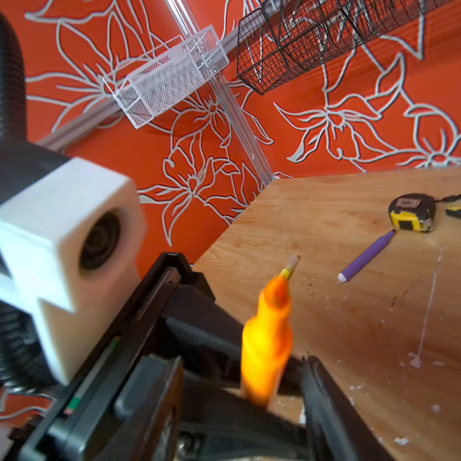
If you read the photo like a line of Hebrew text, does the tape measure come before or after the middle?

before

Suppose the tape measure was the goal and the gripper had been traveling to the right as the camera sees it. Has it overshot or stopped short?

stopped short

